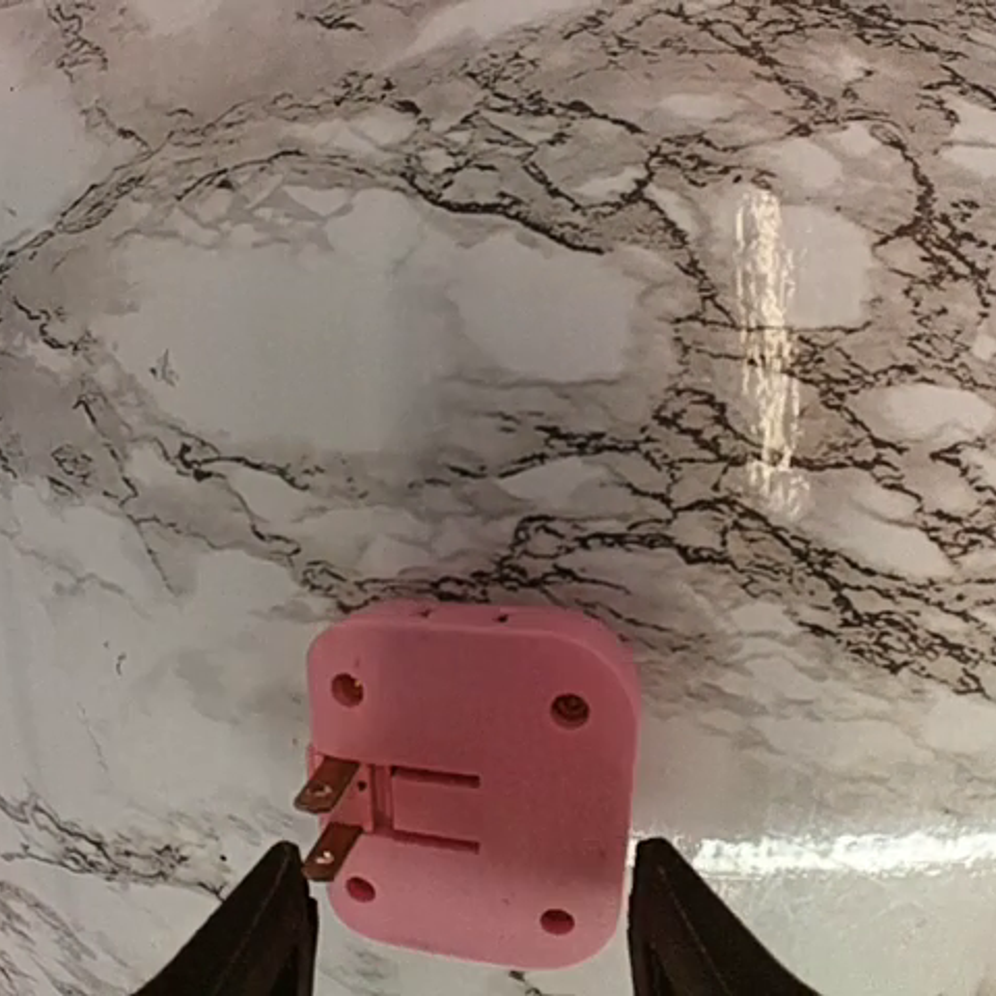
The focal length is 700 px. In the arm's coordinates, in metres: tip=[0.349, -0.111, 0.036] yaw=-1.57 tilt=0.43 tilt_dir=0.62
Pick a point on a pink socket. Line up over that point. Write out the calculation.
Pink socket: pixel (484, 721)
Where the gripper would land: (491, 834)
Offset right in the image ≈ -0.001 m
Offset up in the image ≈ 0.021 m
Image right, in the arm's axes = (cos(yaw), sin(yaw)) = (cos(-1.57), sin(-1.57)) = (0.001, -1.000)
Image up, in the arm's axes = (-sin(yaw), cos(yaw)) = (1.000, 0.001)
Move = offset right · image right + offset up · image up = -0.001 · (0.001, -1.000) + 0.021 · (1.000, 0.001) = (0.021, 0.001) m
New position = tip + move = (0.349, -0.111) + (0.021, 0.001) = (0.370, -0.110) m
Length of the move = √(0.021² + 0.001²) = 0.021 m
Lined up already (within 0.02 m)? 0.021 ≥ 0.02, so no
